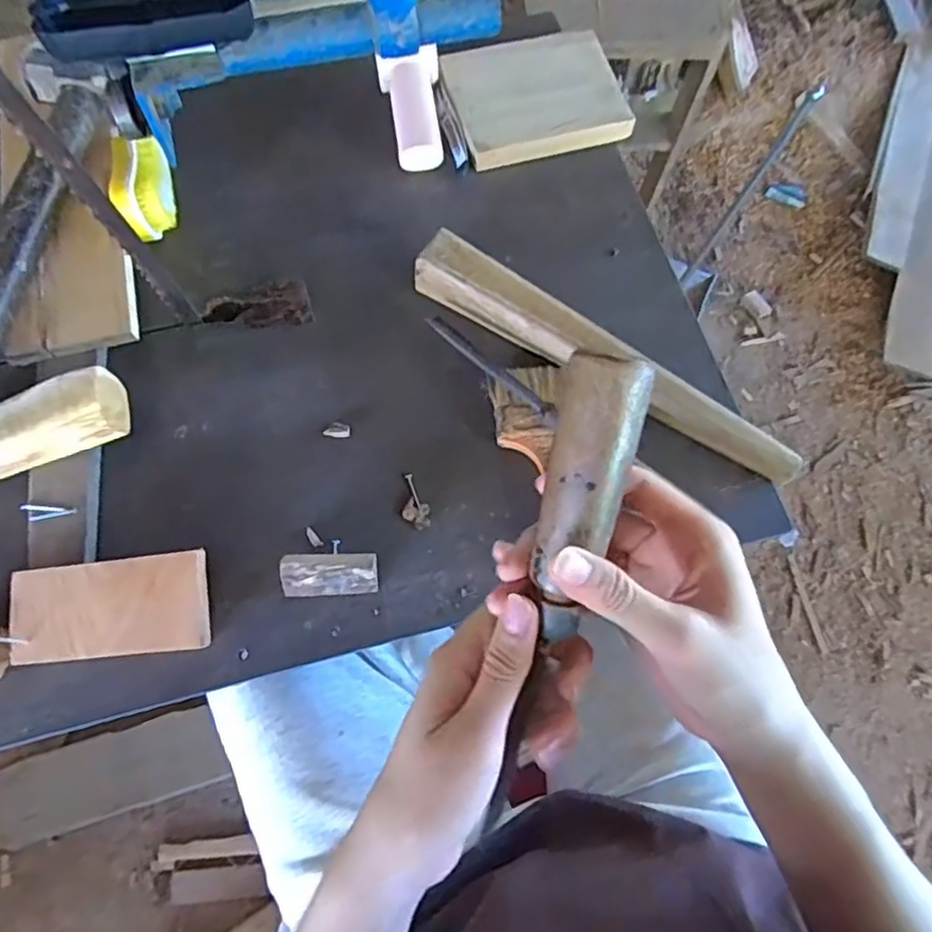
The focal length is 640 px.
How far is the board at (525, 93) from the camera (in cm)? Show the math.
Opposite edges: (458, 116), (618, 81)
Actual size ≈ 17.3 cm
Size in the image = √((618 - 458)² + (116 - 81)²) = 164 px
Distance = focal length · actual size / size in the image = 640 · 17.3 / 164 = 67.5 cm
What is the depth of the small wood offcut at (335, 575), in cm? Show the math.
Opposite edges: (279, 577), (378, 572)
Actual size ≈ 7.5 cm
Size in the image = √((378 - 279)² + (577 - 572)²) = 99 px
Distance = focal length · actual size / size in the image = 640 · 7.5 / 99 = 48.5 cm
